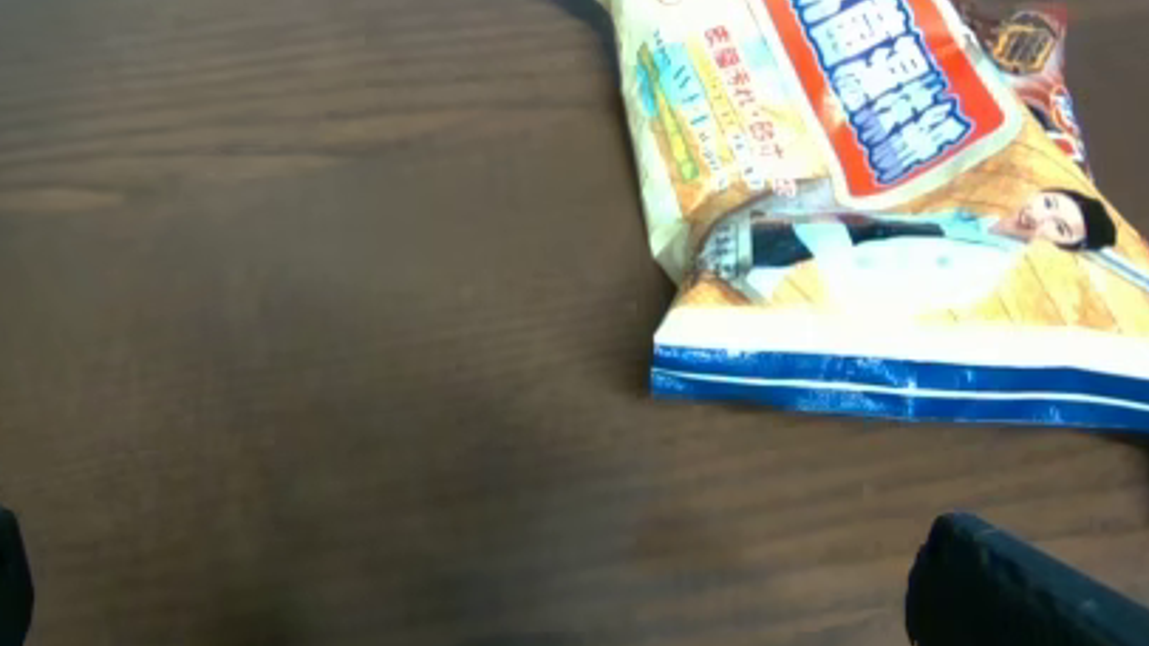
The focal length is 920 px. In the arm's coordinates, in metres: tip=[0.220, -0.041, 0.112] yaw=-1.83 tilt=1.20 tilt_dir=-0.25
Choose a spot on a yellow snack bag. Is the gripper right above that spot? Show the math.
Yellow snack bag: pixel (853, 151)
Where the gripper would land: below the picture
Error right in the picture ~ 0.105 m
Error up in the picture ~ 0.148 m
Picture right, in the arm's axes = (cos(yaw), sin(yaw)) = (cos(-1.83), sin(-1.83)) = (-0.256, -0.967)
Picture up, in the arm's axes = (-sin(yaw), cos(yaw)) = (0.967, -0.256)
Move = error right * picture right + error up * picture up = 0.105 * (-0.256, -0.967) + 0.148 * (0.967, -0.256) = (0.116, -0.139) m
Target = tip + move = (0.220, -0.041) + (0.116, -0.139) = (0.336, -0.180) m
Distance to move = sqrt(0.116**2 + (-0.139)**2) = 0.181 m
Lined up (within 0.02 m)? 0.181 >= 0.02, so no
